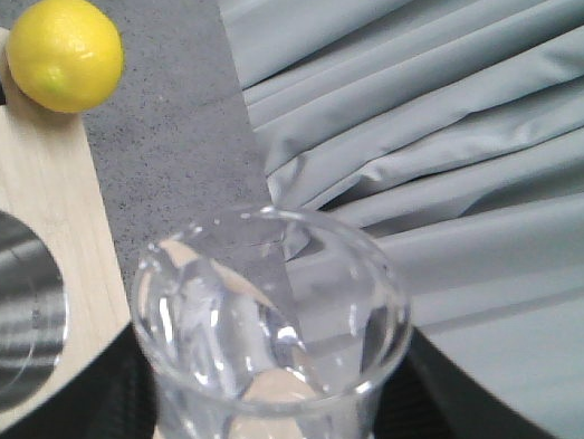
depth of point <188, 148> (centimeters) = 54
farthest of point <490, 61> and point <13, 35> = point <490, 61>
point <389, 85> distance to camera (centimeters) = 62
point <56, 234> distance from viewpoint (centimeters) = 33
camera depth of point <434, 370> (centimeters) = 9
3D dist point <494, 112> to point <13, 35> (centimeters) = 47
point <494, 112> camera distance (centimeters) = 60
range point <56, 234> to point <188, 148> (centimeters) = 23
